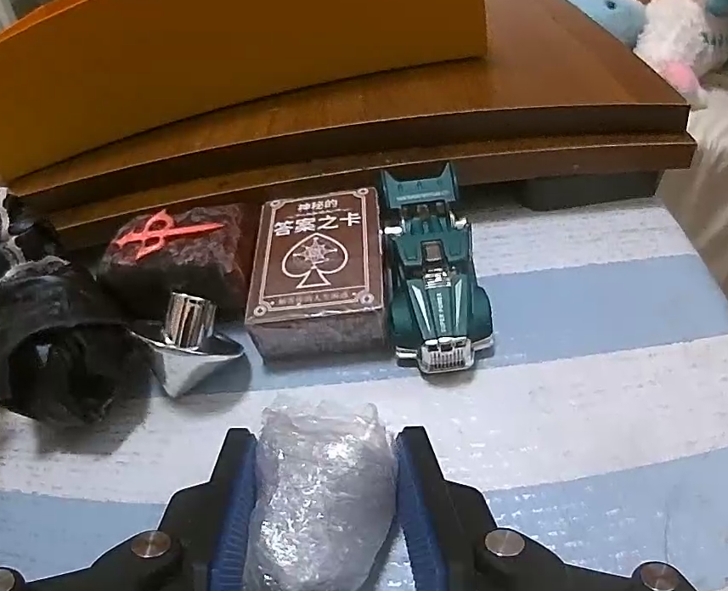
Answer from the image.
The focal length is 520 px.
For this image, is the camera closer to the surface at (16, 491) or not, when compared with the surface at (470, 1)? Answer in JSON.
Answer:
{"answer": true}
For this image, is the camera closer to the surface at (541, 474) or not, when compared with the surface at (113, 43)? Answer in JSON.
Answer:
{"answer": true}
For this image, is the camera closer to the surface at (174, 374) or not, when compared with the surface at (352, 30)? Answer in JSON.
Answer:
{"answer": true}
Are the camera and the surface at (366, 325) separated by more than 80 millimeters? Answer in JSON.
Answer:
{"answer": true}
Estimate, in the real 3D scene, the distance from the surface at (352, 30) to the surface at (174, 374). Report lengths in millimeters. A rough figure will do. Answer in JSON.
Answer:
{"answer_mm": 149}
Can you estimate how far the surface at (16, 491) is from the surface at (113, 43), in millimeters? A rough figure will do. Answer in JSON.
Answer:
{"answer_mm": 173}
